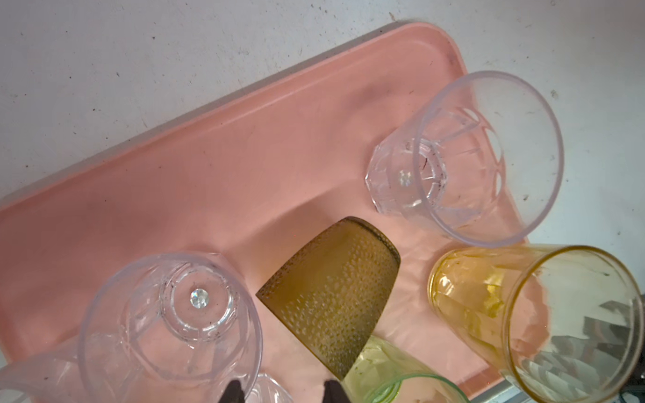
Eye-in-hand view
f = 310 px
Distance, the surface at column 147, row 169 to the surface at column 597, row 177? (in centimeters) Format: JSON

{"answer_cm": 37.1}

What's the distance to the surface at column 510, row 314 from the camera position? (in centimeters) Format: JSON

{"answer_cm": 17.2}

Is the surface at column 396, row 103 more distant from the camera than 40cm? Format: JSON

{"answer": false}

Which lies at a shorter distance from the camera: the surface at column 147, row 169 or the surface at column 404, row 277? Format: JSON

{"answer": "surface at column 147, row 169"}

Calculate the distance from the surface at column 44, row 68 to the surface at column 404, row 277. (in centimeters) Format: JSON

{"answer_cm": 30.4}

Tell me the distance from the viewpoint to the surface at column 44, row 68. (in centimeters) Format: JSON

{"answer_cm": 20.5}

